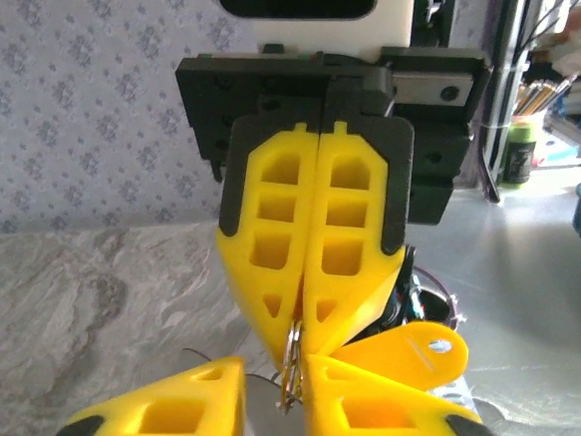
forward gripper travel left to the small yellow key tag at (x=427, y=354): 0.7 centimeters.
